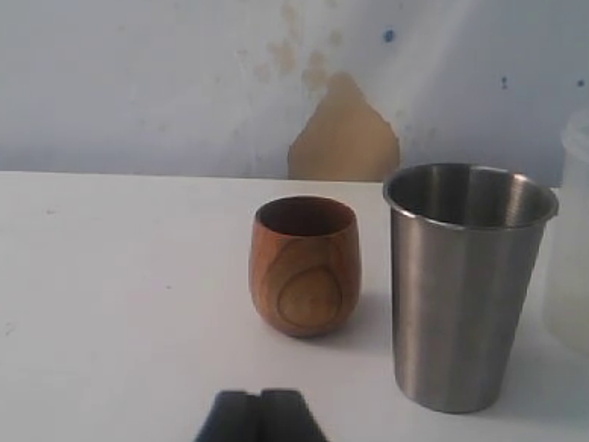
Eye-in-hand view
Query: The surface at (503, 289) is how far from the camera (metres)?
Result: 0.389 metres
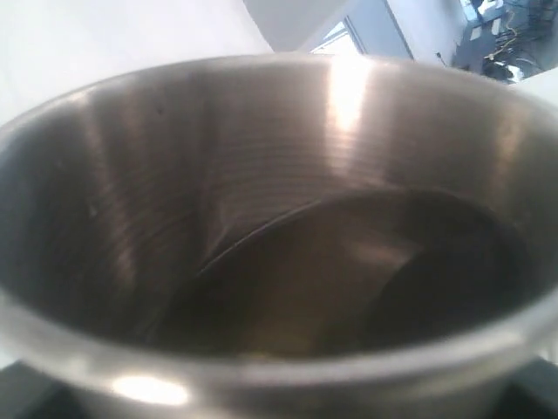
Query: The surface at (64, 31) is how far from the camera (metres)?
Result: 0.383 metres
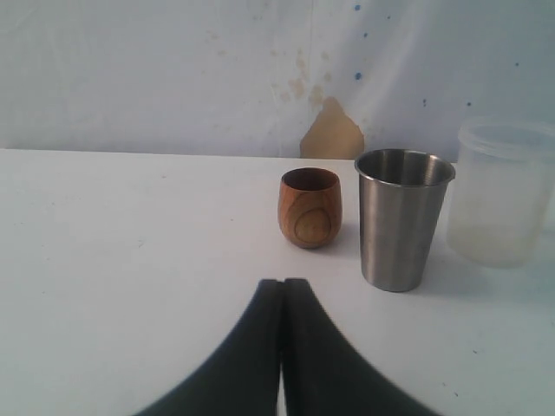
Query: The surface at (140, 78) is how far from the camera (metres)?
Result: 0.760 metres
